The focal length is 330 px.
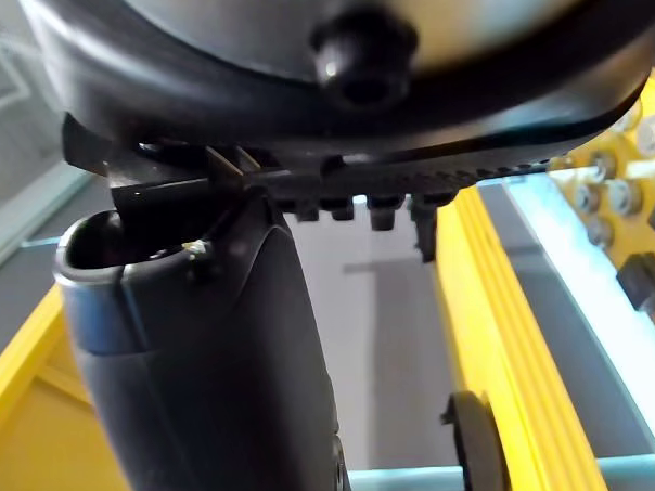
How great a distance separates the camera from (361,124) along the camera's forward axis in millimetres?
52

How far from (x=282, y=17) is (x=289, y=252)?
0.156ft

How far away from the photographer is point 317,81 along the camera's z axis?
49 millimetres

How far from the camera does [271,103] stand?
0.164 ft

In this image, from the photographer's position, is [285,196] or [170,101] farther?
[285,196]

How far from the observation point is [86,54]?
0.047 m

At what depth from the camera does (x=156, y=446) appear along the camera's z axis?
61 mm

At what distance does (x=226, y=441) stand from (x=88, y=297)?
0.119 ft

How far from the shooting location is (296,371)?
0.241 feet

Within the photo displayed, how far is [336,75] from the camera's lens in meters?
0.045

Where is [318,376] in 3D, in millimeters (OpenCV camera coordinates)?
(-2, 35, 86)

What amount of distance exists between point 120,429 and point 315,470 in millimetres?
47

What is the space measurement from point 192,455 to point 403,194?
0.074m

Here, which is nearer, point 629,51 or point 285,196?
point 629,51

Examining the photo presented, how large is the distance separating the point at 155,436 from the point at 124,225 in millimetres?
40

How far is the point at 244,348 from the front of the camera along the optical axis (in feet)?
0.198

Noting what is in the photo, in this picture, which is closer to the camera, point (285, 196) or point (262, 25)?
point (262, 25)

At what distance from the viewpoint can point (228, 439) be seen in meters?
0.062

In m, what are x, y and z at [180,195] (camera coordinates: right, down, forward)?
(-0.028, -0.009, 0.062)

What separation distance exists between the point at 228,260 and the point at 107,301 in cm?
2.0

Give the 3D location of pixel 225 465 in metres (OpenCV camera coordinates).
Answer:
(-0.020, 0.043, 0.064)
